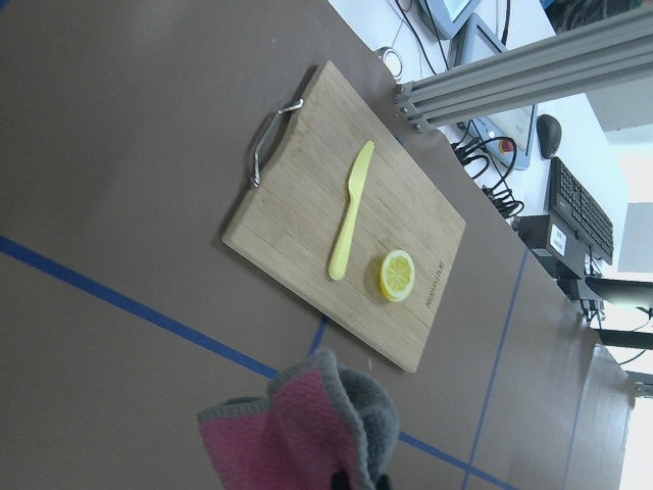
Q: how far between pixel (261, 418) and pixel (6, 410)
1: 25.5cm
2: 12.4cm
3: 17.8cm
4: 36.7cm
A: 1
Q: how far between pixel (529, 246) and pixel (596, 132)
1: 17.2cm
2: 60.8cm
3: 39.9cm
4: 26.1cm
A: 2
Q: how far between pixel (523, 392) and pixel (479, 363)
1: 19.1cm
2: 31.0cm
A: 1
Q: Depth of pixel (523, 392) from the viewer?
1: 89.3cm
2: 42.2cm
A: 1
